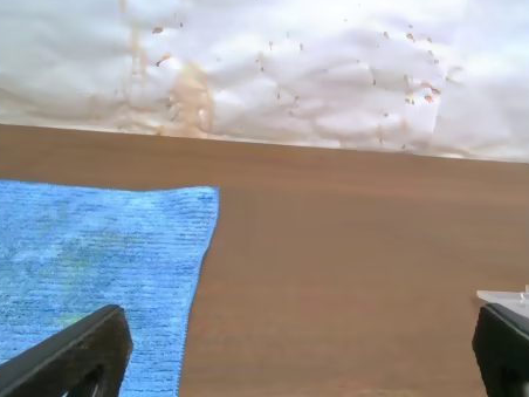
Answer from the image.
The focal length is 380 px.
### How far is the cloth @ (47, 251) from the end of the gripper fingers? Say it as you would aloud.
thirty-four centimetres

